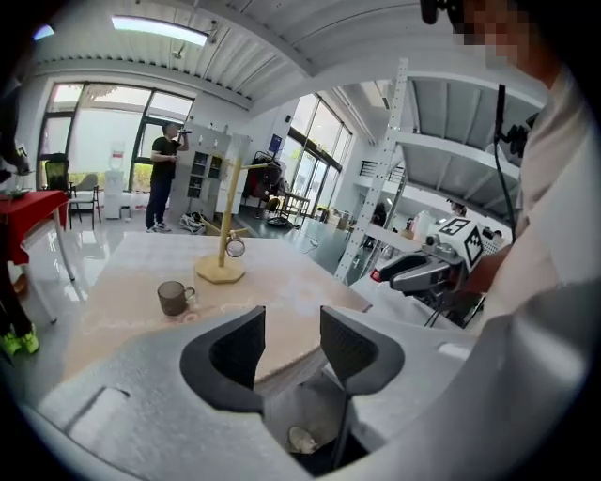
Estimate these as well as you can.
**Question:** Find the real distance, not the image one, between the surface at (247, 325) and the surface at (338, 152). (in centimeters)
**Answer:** About 670.7 cm.

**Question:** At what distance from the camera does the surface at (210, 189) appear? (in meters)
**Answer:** Its depth is about 2.439 m.

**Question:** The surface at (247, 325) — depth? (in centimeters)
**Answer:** The camera is 7.4 cm from the surface at (247, 325).

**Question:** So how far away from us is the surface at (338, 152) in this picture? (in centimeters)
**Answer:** I'd say 538.5 cm.

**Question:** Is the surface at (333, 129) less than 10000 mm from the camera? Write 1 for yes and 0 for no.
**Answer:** 1

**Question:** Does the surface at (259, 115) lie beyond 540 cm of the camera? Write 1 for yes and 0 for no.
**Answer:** 0

